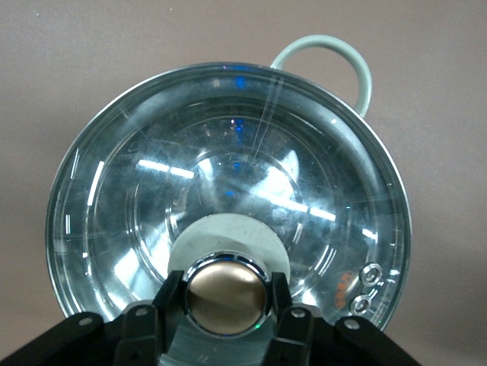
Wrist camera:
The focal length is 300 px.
How wide is the coppery knob at pixel (226, 296), so I know how far to open the claw in cm? Reply in plain English. Answer: Roughly 4.0 cm.
Could you estimate how far the coppery knob at pixel (226, 296) is from the camera in cm? Reply in plain English. Answer: Approximately 14.1 cm.
How far from the coppery knob at pixel (226, 296) is the lid at pixel (227, 191) in cm? Reply in plain English. Answer: 7.8 cm or so.
